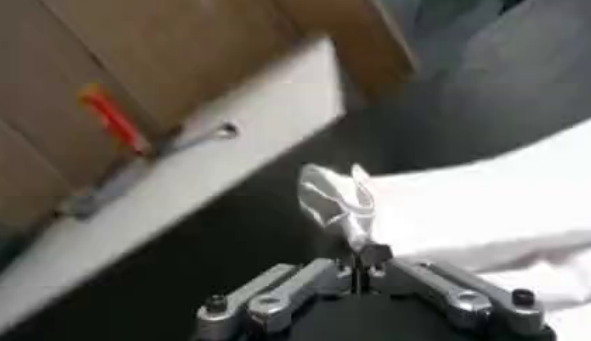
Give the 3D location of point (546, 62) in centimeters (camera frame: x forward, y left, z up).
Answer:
(39.9, -22.9, 9.8)

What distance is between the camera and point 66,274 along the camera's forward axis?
873mm

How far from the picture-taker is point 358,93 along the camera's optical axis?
120.9 centimetres

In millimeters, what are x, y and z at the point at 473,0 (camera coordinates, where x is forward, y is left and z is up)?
(3014, -1219, 1159)

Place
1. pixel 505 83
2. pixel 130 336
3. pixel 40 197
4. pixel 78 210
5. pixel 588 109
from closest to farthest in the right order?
pixel 588 109 → pixel 505 83 → pixel 130 336 → pixel 78 210 → pixel 40 197

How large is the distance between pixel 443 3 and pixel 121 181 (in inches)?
115.45

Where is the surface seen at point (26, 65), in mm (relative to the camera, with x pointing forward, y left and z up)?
(1432, 801, 316)

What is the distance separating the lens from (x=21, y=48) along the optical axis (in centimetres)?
139.8

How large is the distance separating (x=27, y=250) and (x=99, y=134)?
0.419 metres

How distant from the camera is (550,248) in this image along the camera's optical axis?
22.7 cm

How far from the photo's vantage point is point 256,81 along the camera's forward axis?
44.51 inches

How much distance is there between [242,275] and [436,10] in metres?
3.321

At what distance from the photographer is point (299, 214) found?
0.480 m

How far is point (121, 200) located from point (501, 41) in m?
0.839

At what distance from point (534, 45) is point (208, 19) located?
3.432 feet

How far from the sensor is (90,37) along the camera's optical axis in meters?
1.312

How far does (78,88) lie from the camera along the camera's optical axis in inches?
55.83

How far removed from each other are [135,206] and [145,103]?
1.857 ft

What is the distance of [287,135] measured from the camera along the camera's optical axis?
707 mm

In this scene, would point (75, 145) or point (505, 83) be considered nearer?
point (505, 83)

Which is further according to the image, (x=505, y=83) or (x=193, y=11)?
(x=193, y=11)

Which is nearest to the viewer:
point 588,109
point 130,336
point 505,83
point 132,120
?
point 588,109

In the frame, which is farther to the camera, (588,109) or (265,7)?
(265,7)
